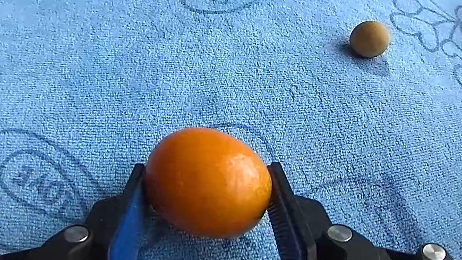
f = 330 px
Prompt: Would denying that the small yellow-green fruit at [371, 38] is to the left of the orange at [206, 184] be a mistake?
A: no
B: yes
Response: A: no

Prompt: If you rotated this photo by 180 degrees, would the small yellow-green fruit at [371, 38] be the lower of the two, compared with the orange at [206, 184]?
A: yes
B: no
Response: A: yes

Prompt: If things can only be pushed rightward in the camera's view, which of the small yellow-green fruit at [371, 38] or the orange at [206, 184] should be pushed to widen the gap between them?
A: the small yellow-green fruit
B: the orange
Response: A: the small yellow-green fruit

